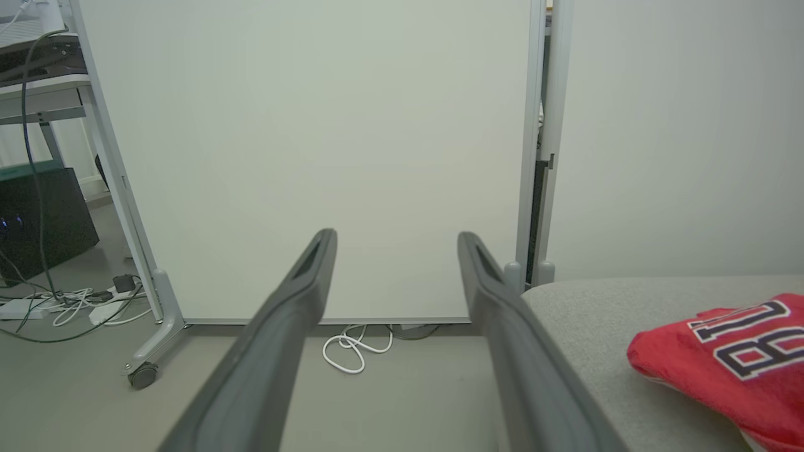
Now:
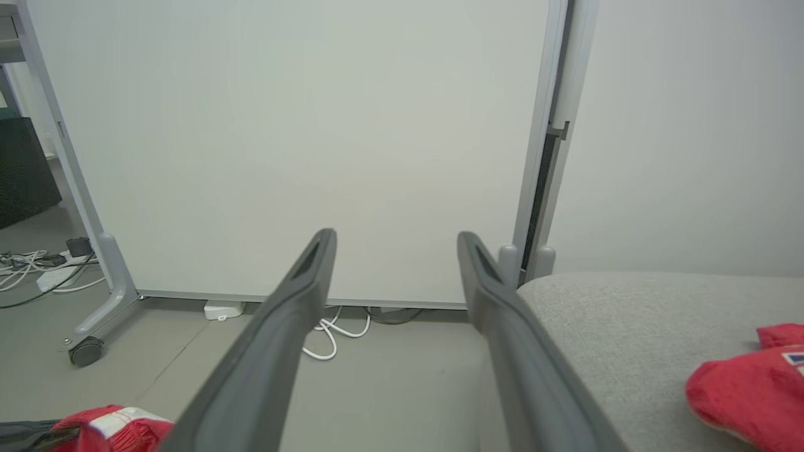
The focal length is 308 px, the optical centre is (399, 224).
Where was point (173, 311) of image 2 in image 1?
[214, 336]
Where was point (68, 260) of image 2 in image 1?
[114, 295]
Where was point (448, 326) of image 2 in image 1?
[463, 339]
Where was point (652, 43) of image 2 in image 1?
[618, 85]
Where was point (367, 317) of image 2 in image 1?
[389, 335]
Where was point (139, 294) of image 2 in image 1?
[185, 322]
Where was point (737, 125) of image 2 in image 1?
[703, 146]
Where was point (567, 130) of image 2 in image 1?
[553, 160]
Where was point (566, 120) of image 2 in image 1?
[551, 152]
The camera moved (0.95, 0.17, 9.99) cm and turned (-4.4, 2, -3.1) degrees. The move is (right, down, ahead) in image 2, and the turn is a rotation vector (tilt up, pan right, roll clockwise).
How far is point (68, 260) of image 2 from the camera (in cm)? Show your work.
Match in image 1: (114, 295)
Lens distortion: too large to triangulate
Depth by eye ≈ 101.7 cm
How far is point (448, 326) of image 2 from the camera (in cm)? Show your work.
Match in image 1: (463, 339)
Lens distortion: small
With the camera's turn undone = (463, 339) rotated by (4.4, -2, 3.1) degrees = (445, 315)
Disparity in y = 315 − 326 = -11 px
Pixels from centre = 315 − 224 = 91 px
Depth = (focal length × move down − pixels from centre × move ahead) ÷ disparity = (308 × 0.17 − 91 × 9.99) ÷ (-11) = (52.36 − 909.09) ÷ (-11) = -856.73 ÷ (-11) = 77.9 cm
